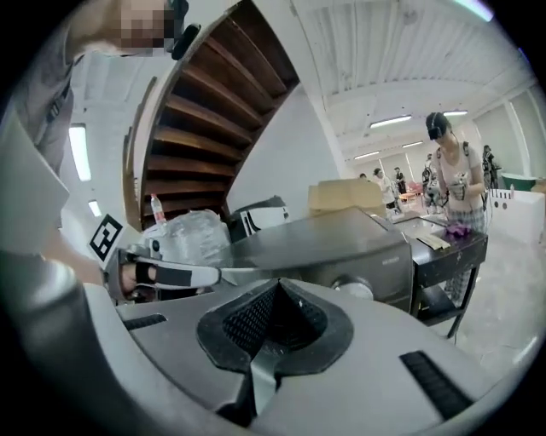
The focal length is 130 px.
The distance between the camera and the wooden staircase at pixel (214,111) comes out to 100.5 cm.
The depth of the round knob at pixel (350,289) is 15.5 cm.
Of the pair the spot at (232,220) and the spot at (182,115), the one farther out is the spot at (232,220).
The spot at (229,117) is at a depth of 117.5 cm.
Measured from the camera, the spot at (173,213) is 144.3 cm away.
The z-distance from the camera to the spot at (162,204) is 120.1 cm.
